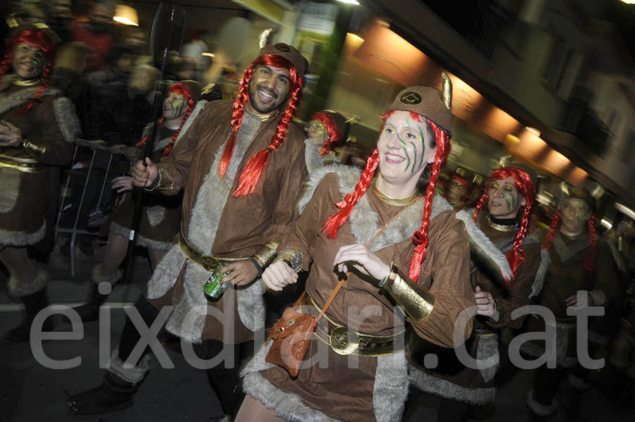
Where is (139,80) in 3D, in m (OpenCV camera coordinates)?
(-2.25, -1.65, 6.83)

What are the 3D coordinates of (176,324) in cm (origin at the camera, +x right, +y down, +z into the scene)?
(-90, 72, 343)

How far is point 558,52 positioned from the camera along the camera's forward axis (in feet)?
64.4

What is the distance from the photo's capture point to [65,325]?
496 cm

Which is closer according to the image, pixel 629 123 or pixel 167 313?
pixel 167 313

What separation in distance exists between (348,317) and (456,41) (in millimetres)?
12048

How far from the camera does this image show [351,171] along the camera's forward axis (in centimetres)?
286

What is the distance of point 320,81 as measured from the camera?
31.3ft

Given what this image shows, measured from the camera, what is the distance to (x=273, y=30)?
3.97 meters

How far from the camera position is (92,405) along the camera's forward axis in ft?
12.1

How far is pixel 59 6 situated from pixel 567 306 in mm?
7110

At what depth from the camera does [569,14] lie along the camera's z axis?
1880 cm

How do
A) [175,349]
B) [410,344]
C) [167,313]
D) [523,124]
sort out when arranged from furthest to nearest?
1. [523,124]
2. [175,349]
3. [410,344]
4. [167,313]

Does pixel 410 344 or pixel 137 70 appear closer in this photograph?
pixel 410 344

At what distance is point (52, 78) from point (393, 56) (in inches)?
271

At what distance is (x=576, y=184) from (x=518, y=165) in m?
22.7

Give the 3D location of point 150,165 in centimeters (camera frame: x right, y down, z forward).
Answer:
(-105, -29, 341)

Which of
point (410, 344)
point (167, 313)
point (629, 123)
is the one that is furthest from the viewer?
point (629, 123)

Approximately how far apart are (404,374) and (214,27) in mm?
8820

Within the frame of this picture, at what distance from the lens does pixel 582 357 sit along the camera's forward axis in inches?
236

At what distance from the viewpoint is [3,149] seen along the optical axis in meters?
4.23

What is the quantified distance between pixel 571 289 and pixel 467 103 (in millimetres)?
10605

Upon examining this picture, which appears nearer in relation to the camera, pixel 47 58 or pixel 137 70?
pixel 47 58
